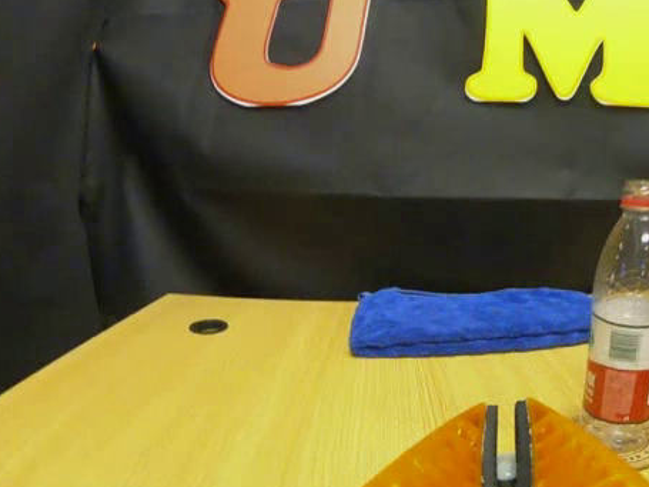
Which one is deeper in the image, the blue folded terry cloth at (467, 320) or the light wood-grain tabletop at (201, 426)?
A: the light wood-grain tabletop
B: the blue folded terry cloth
B

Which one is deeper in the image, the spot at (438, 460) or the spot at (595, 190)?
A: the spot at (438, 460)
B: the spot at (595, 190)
B

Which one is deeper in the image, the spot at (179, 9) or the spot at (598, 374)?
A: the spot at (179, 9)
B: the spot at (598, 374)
A

